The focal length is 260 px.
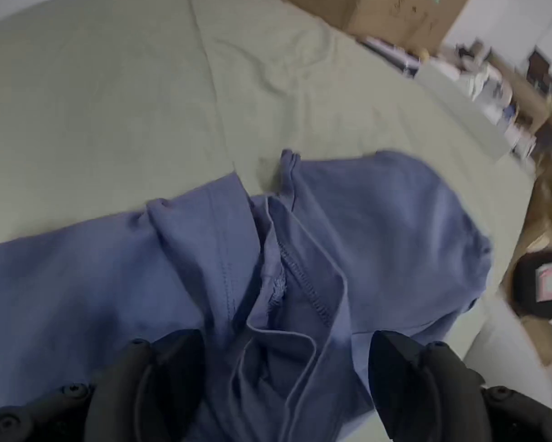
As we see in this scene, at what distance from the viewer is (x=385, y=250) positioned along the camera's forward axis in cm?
17.1

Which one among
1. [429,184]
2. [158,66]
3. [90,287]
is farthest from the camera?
[158,66]

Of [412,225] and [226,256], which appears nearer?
[226,256]

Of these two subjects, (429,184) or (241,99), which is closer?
(429,184)

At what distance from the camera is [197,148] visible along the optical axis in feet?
0.626

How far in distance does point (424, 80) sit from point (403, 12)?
10.79 inches

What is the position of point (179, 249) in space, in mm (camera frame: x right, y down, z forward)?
(-52, 15, 133)

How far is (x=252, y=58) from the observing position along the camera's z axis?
0.948 ft

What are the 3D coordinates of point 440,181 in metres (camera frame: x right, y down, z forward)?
(0.157, -0.038, 0.213)

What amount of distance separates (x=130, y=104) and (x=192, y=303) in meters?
0.183

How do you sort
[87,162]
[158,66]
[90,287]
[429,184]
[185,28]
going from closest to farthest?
[90,287] → [87,162] → [429,184] → [158,66] → [185,28]

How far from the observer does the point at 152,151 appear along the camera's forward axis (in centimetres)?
17.7

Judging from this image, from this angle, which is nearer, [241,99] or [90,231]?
[90,231]

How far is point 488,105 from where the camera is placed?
0.411m

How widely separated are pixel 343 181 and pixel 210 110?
5.31 inches

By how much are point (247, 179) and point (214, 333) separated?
11.2 cm

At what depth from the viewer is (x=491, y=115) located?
1.417ft

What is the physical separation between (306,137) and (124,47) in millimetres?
259

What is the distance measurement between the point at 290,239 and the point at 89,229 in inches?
4.90

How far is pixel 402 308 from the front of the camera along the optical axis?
0.504 ft

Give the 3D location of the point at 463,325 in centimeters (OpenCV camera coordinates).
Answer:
(18.7, 10.5, 19.9)

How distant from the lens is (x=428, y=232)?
0.181 metres

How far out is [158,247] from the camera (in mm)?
134
